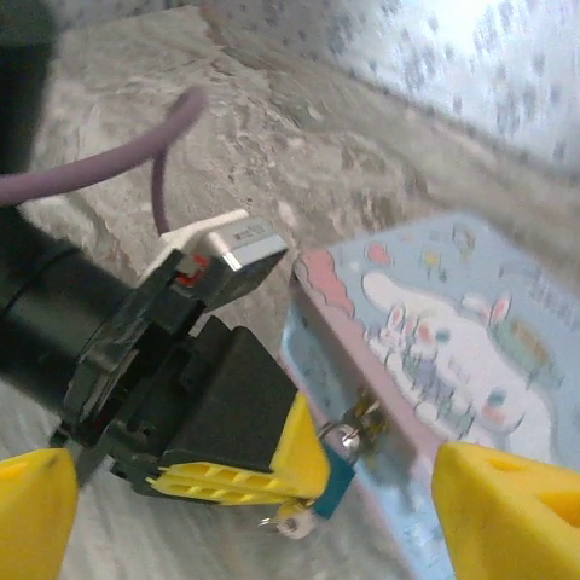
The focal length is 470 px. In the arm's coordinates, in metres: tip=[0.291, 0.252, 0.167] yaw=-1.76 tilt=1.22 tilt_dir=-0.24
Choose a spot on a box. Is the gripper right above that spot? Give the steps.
Box: pixel (465, 328)
Going straight down, the gripper lands: below the picture
Error right in the picture ~ 0.111 m
Error up in the picture ~ 0.103 m
Picture right, in the arm's axes = (cos(yaw), sin(yaw)) = (cos(-1.76), sin(-1.76)) = (-0.188, -0.982)
Picture up, in the arm's axes = (-sin(yaw), cos(yaw)) = (0.982, -0.188)
Move = error right * picture right + error up * picture up = 0.111 * (-0.188, -0.982) + 0.103 * (0.982, -0.188) = (0.080, -0.128) m
Goal = tip + move = (0.291, 0.252) + (0.080, -0.128) = (0.371, 0.124) m
Distance to move = sqrt(0.080**2 + (-0.128)**2) = 0.151 m
Lined up (within 0.02 m)? 0.151 >= 0.02, so no
